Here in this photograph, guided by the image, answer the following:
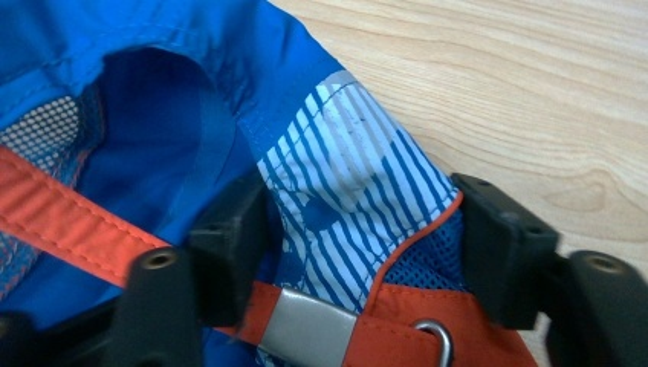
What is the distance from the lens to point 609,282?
2.07 inches

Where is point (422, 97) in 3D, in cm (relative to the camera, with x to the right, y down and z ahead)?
(4.0, -3.5, 13.4)

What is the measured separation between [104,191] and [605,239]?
0.160 meters

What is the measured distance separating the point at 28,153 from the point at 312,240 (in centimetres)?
7.8

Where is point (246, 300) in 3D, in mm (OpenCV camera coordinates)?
(-16, 25, 71)

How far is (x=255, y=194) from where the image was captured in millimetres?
79

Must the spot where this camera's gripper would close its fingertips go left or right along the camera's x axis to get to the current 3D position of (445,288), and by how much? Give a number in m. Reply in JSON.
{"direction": "right", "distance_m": 0.021}

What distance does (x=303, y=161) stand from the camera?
79mm

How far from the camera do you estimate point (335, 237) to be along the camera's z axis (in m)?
0.080

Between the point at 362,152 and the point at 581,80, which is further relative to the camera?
the point at 581,80

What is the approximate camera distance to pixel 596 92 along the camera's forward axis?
0.134 m

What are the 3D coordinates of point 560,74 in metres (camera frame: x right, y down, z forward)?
(0.099, -0.046, 0.138)

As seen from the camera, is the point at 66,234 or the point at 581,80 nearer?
the point at 66,234

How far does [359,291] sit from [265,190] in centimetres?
3.4

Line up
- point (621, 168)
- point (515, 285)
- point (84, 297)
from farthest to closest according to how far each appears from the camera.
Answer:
point (621, 168)
point (84, 297)
point (515, 285)

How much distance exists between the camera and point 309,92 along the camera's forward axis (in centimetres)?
7.9

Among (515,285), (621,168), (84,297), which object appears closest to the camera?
(515,285)

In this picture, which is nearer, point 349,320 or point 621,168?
point 349,320

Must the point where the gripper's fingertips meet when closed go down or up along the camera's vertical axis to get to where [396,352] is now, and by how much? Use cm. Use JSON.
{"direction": "down", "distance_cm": 2.9}

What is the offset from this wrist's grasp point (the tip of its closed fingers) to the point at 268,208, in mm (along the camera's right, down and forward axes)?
(-23, 0, -27)

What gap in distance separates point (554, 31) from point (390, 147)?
13.0cm

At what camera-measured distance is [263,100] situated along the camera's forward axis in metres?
0.082

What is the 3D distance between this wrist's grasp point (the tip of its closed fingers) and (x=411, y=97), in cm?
5.4

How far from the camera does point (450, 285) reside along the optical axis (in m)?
0.080

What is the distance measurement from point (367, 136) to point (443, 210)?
2.5 centimetres

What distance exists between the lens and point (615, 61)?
0.141m

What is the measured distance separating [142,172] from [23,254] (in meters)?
0.037
